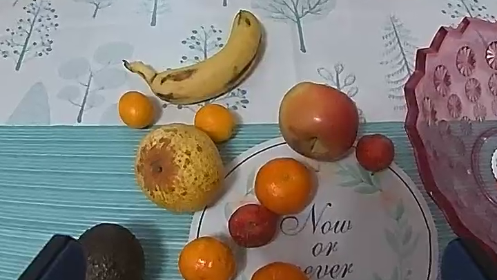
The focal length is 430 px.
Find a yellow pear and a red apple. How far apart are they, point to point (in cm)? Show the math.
Yellow pear: pixel (179, 166), depth ≈ 30.6 cm
Red apple: pixel (318, 122), depth ≈ 33.0 cm
Difference in the image plane ≈ 11.0 cm
Depth difference = 33.0 − 30.6 = 2.4 cm
Straight-line distance = √(difference in the image plane² + depth difference²) = √(11.0² + 2.4²) = 11.3 cm
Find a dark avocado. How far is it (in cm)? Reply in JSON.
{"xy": [108, 274], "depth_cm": 26.7}
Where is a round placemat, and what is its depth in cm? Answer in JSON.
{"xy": [330, 274], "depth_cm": 31.6}
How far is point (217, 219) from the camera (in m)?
0.341
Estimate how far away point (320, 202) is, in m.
0.349
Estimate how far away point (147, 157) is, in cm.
31.6
